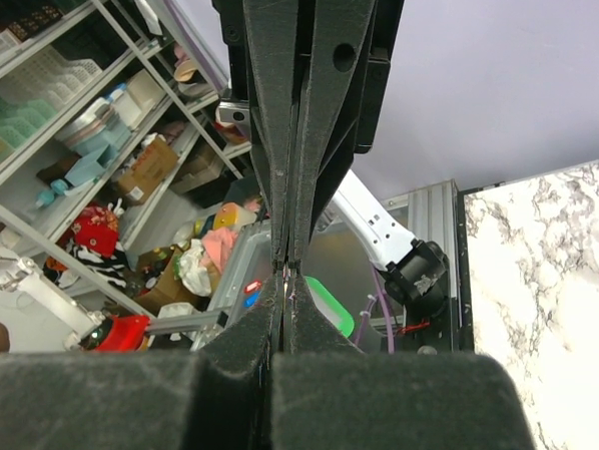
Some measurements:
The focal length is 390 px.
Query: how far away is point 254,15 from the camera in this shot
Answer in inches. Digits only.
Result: 5.3
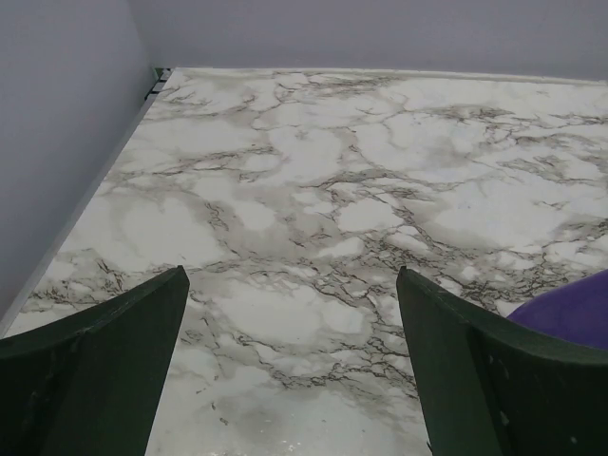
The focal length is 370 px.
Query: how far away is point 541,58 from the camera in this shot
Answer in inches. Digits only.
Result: 18.8
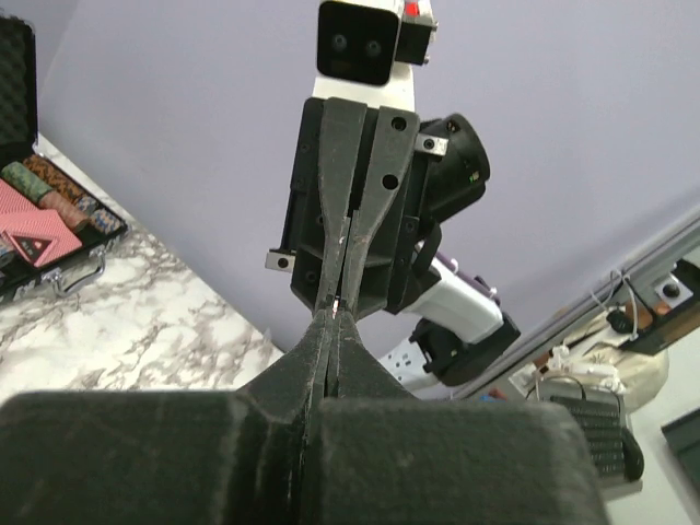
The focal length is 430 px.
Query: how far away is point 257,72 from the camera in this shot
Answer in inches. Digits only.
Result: 29.8
